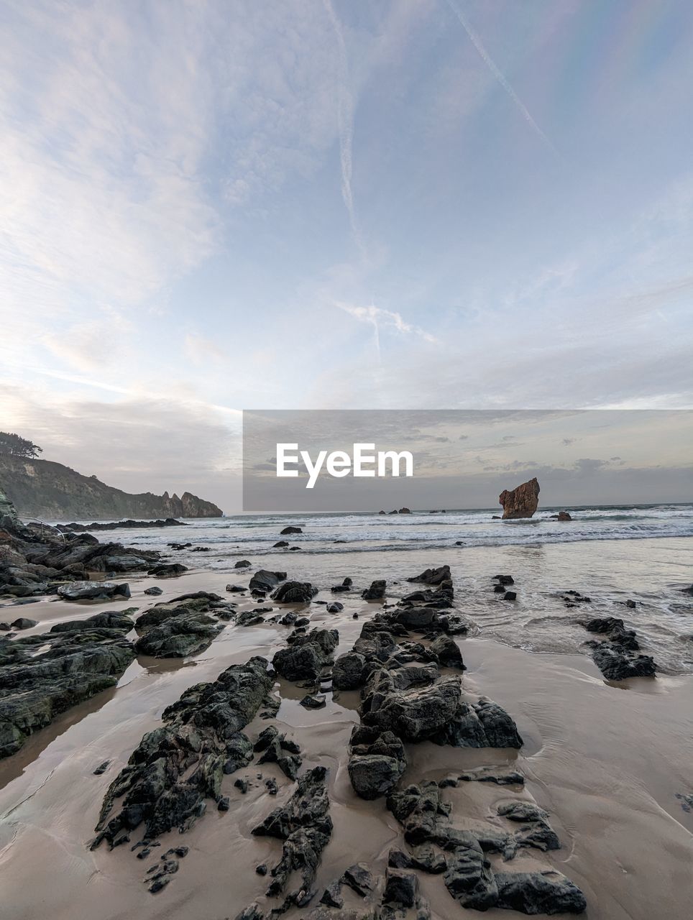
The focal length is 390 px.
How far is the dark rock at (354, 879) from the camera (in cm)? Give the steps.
Edges: (345, 871), (373, 889)
Actual span ≈ 24.3 cm
Span in the image = √((373 - 345)² + (889 - 871)²) = 33 px
Depth = focal length × actual span / span in the image = 390 × 24.3 / 33 = 287.2 cm
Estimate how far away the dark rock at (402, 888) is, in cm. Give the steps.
Edges: (399, 869), (399, 908)
Actual span ≈ 27.3 cm
Span in the image = 908 - 869 = 39 px
Depth = focal length × actual span / span in the image = 390 × 27.3 / 39 = 273.0 cm
